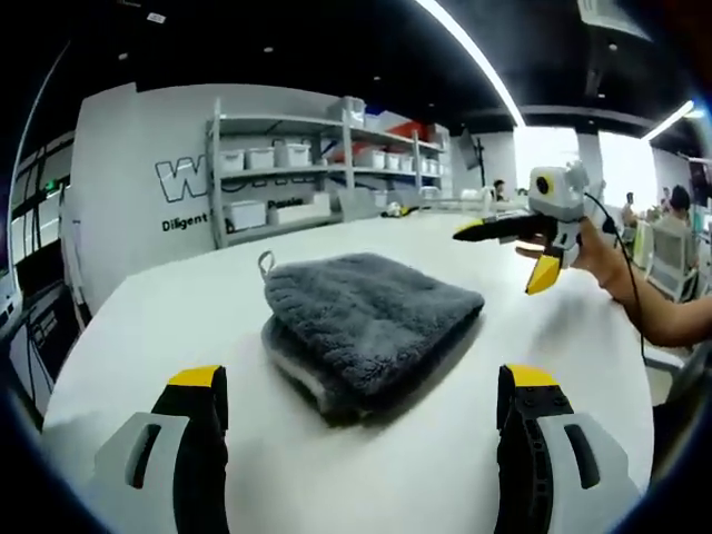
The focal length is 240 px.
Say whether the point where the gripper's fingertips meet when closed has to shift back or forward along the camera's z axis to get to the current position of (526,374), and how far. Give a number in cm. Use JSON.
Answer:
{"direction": "back", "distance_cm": 5.1}

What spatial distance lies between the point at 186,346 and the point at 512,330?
0.367m

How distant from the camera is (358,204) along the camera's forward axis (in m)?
2.491

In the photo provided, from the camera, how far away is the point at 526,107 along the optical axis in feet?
11.006

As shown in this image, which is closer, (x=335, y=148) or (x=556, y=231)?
(x=556, y=231)

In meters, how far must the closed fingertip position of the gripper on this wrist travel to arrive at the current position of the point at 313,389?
0.044

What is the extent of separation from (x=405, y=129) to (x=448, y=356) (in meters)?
5.005

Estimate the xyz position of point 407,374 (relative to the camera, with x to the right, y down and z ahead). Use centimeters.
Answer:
(3.5, 8.1, 16.2)

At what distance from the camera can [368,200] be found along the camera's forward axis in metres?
2.662

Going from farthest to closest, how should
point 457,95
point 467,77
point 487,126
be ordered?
1. point 487,126
2. point 457,95
3. point 467,77

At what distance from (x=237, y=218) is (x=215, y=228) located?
1.360ft

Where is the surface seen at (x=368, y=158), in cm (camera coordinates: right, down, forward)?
(10.7, -145.1, 296.7)

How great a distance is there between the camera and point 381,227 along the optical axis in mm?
990

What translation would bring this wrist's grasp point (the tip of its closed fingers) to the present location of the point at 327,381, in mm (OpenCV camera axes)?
(-19, 24, 14)

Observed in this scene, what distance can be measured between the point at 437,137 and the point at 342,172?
2761 millimetres

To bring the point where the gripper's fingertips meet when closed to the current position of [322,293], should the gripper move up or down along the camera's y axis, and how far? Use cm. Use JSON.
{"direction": "up", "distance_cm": 2.6}

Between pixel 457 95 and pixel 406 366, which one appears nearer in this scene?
pixel 406 366

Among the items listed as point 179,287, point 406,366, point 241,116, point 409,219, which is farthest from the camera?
point 241,116

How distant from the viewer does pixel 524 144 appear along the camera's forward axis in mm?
3976

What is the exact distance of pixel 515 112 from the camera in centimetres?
308.0

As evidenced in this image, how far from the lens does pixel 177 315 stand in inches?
11.40

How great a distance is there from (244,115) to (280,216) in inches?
44.38

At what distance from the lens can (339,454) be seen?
10.7 centimetres

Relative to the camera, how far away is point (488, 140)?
468.7 cm

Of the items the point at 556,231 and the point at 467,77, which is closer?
the point at 556,231

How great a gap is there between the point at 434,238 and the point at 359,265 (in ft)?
1.597

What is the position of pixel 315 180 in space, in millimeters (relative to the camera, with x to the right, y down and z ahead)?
(-613, -1147, 3007)
